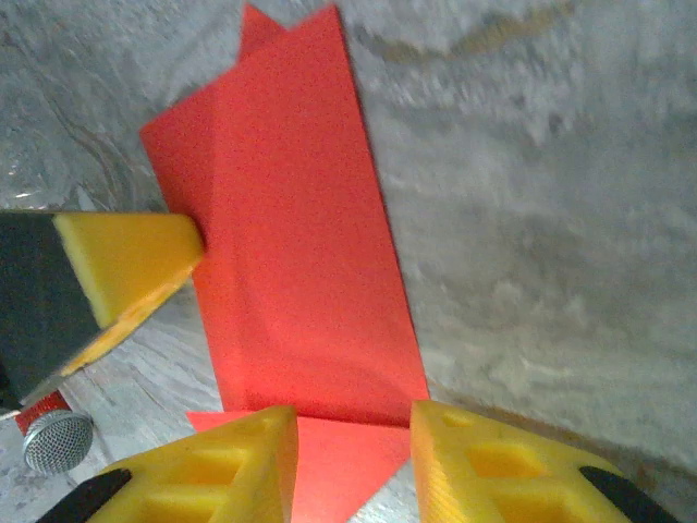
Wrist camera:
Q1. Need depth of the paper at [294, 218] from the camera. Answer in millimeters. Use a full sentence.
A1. The paper at [294, 218] is at a depth of 112 mm.

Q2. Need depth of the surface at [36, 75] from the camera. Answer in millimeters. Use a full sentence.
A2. The surface at [36, 75] is at a depth of 203 mm.

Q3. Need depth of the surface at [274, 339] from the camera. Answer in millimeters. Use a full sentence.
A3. The surface at [274, 339] is at a depth of 137 mm.

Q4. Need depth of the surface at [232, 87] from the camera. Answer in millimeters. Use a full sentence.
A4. The surface at [232, 87] is at a depth of 112 mm.

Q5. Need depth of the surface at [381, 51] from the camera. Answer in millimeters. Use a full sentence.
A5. The surface at [381, 51] is at a depth of 81 mm.

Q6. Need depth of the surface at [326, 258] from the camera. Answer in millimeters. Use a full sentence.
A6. The surface at [326, 258] is at a depth of 109 mm.

